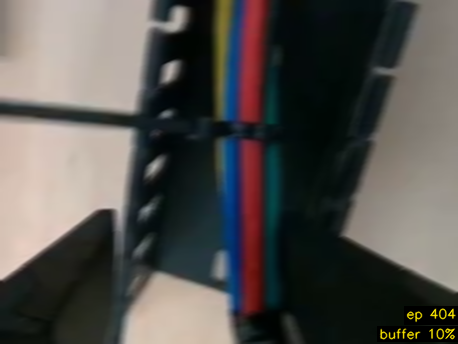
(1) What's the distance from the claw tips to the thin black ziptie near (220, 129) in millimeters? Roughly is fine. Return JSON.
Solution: {"value_mm": 28}
